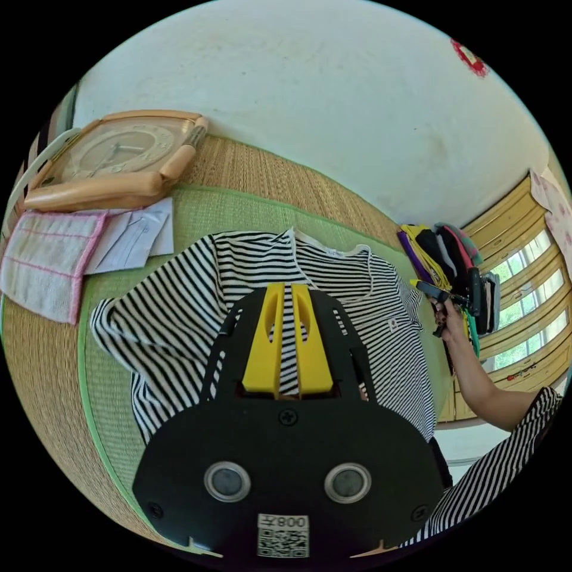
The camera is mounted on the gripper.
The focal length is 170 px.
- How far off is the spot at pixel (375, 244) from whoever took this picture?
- Approximately 67.1 cm.
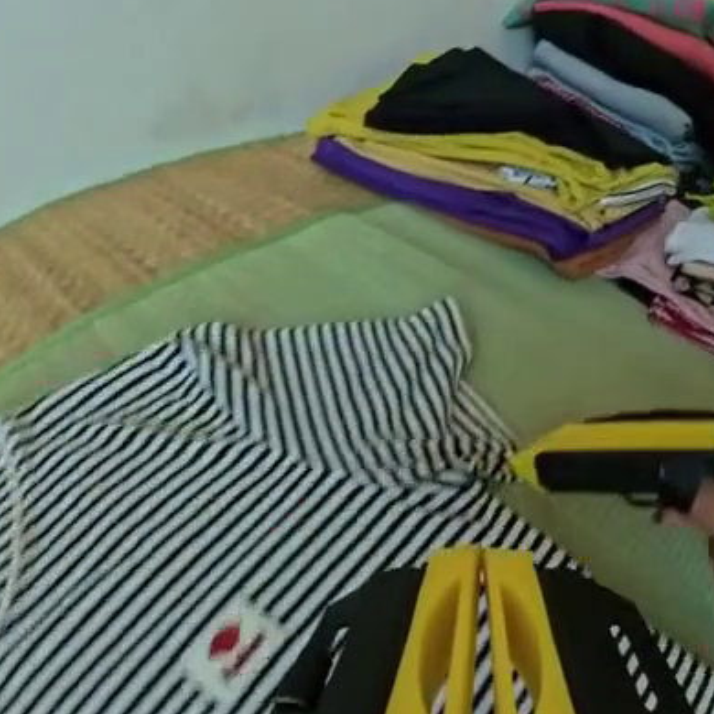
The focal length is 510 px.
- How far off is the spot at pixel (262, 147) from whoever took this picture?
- Approximately 98.0 cm.
